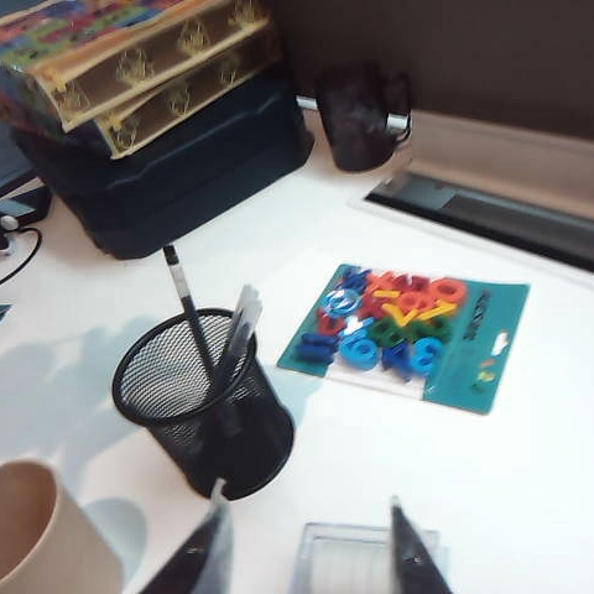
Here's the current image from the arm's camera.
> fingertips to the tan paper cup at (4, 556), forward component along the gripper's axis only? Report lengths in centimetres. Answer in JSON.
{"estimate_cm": 13.4}
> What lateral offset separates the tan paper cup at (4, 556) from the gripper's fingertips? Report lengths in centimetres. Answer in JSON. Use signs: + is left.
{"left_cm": 20.2}
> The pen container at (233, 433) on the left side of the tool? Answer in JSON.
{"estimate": true}
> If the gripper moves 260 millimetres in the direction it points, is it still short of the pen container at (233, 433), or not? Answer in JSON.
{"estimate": false}
